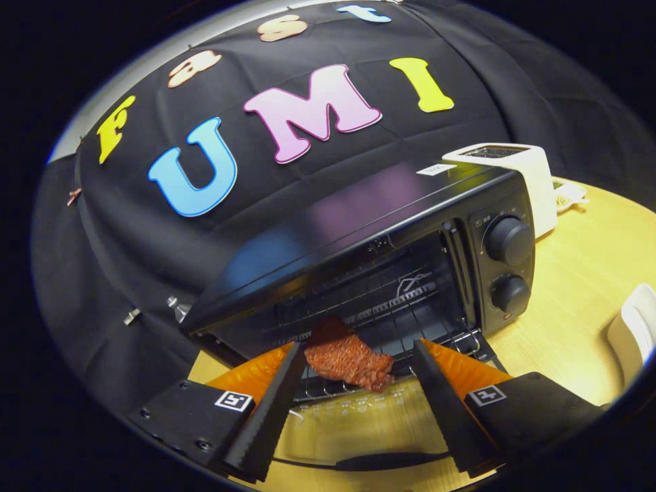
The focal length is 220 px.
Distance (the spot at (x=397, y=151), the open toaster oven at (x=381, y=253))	612 mm
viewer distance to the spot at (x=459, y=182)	129 mm
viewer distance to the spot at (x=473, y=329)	168 mm
